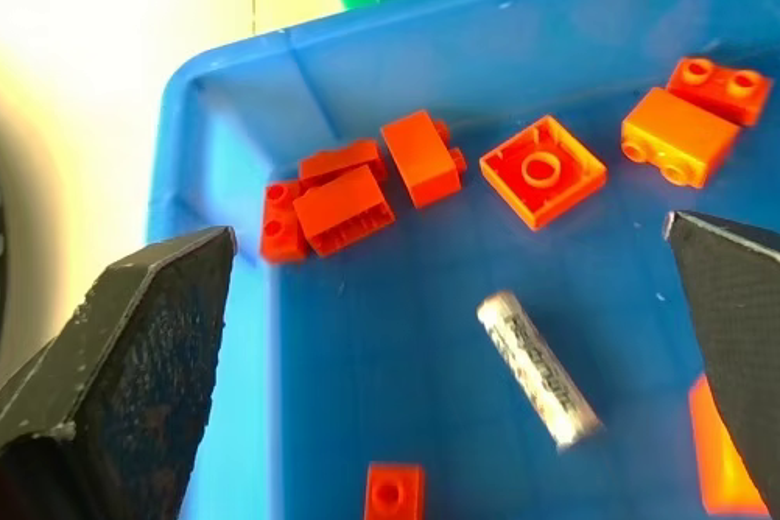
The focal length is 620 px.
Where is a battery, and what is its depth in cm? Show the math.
Pixel: (537, 369)
Opposite edges: (492, 296), (581, 438)
Size in pixels = sqrt((581 - 492)^2 + (438 - 296)^2) = 168 px
Actual size: about 4.8 cm
Depth = focal length * actual size / size in pixels = 620 * 4.8 / 168 = 17.7 cm
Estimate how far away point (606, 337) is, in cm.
18.4
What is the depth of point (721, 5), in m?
0.197
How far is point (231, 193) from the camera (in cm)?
20.6
